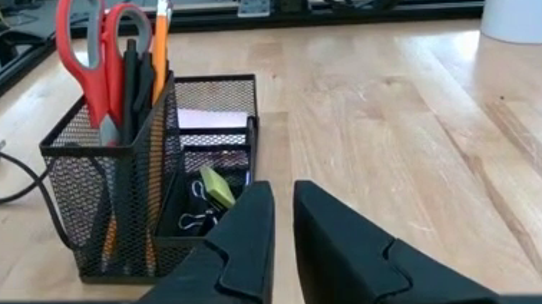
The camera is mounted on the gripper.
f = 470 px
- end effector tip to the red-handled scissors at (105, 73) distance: 209 millimetres.
